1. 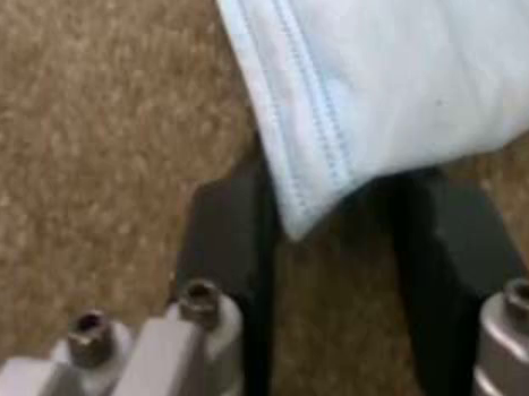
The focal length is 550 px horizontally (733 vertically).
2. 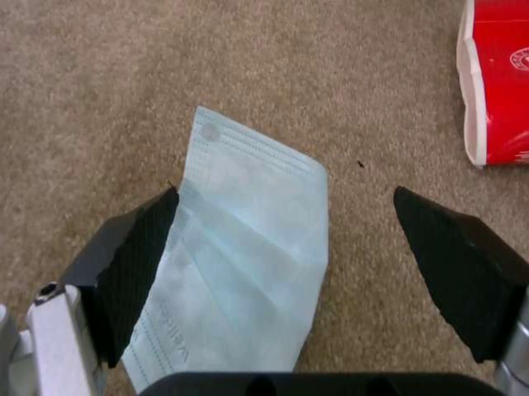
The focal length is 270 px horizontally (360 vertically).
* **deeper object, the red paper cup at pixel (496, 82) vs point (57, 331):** the red paper cup at pixel (496, 82)
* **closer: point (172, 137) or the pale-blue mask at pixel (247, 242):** the pale-blue mask at pixel (247, 242)
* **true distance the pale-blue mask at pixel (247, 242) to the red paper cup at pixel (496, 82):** 8.6 in
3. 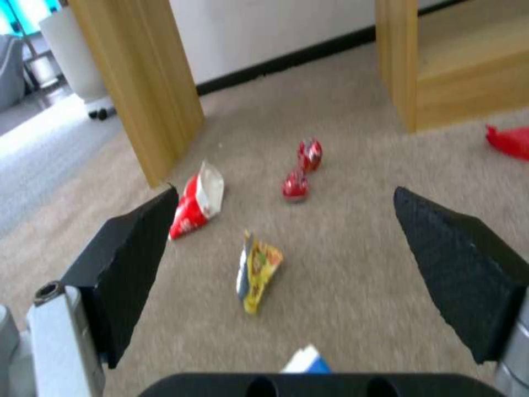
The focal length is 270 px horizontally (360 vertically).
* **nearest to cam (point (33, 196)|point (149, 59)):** point (149, 59)
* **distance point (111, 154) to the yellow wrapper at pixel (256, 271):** 33.6 in
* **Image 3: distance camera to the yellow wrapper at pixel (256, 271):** 16.3 in
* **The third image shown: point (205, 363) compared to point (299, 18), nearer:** point (205, 363)
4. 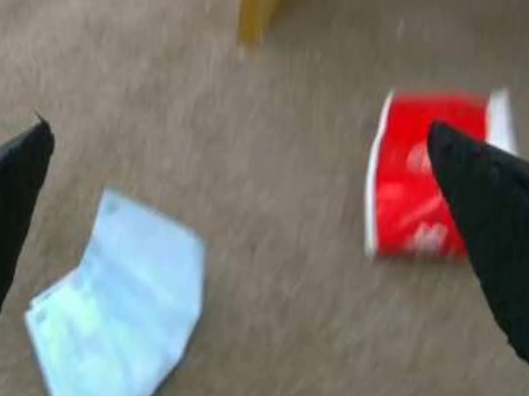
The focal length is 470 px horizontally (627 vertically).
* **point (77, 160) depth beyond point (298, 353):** 2.3 in
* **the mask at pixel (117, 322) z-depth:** 11.3 in
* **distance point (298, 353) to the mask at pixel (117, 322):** 4.7 in
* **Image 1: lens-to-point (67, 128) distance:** 5.1 in
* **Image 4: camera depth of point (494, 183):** 4.2 in
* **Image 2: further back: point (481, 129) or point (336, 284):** point (481, 129)
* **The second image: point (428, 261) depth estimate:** 4.0 in
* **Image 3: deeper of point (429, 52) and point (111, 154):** point (111, 154)
